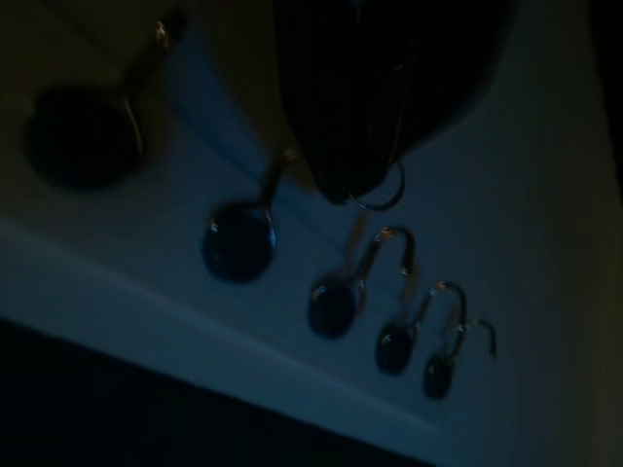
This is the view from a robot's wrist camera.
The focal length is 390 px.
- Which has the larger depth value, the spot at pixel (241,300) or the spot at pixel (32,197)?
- The spot at pixel (241,300)
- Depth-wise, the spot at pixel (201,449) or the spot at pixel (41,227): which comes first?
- The spot at pixel (41,227)
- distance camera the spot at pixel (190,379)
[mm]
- Roughly 99 millimeters
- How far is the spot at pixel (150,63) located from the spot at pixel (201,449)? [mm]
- Roughly 97 millimeters
